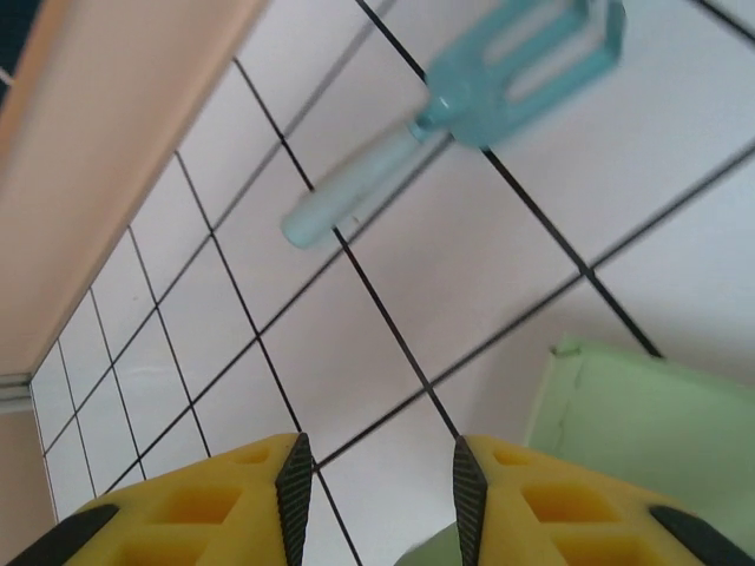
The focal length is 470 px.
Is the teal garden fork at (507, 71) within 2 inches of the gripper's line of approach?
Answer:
No
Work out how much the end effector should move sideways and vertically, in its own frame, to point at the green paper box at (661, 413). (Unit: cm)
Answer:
Move the gripper 11.4 centimeters to the right and 5.7 centimeters down.
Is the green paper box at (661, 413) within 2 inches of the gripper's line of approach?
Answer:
No
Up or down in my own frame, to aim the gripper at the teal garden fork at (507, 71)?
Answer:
Move up.
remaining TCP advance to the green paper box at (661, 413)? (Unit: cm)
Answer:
Looks like 7.6 centimeters.
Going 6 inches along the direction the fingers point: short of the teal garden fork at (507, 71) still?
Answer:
Yes
